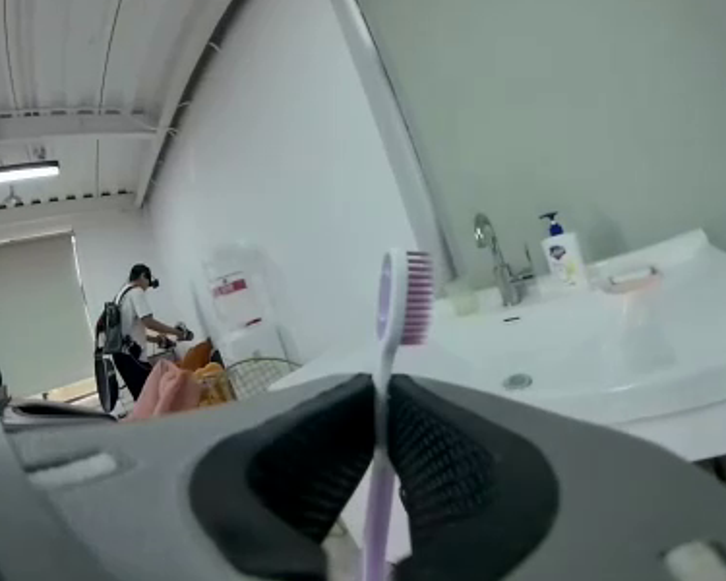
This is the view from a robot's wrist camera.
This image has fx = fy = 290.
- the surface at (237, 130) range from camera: 5 feet
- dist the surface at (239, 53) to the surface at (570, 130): 6 feet
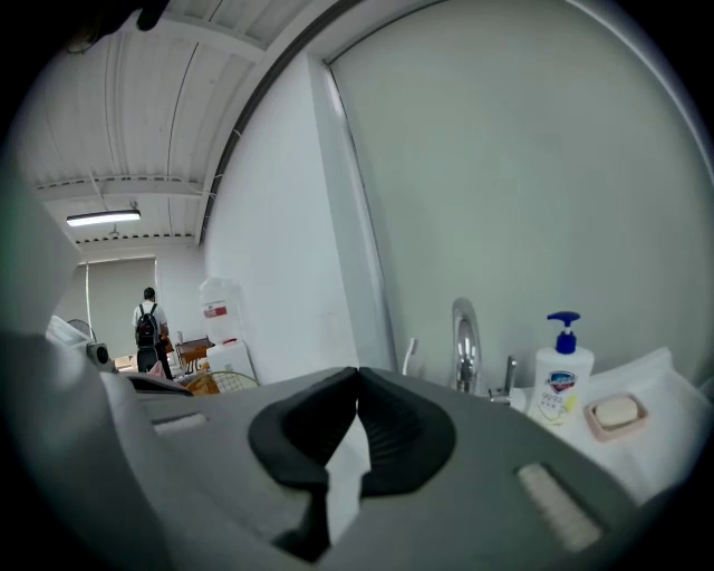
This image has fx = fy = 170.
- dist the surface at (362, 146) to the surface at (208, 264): 10 feet
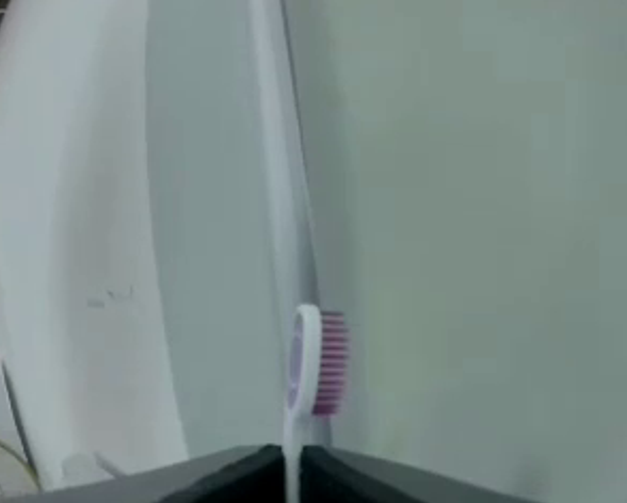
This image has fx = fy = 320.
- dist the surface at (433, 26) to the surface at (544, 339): 1 foot
